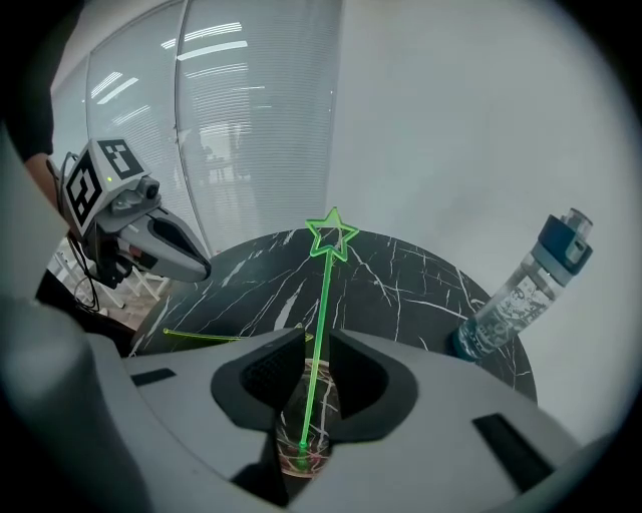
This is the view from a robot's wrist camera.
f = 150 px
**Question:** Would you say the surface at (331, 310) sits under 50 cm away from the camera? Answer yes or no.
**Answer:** yes

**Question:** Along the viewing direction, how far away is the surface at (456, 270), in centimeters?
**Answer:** ~34.3 cm

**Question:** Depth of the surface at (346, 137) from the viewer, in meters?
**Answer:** ~0.825 m

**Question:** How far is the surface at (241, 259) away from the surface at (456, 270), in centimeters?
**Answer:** ~57.5 cm

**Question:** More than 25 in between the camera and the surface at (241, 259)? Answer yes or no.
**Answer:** no

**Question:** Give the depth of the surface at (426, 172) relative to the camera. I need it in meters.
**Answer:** ~0.487 m

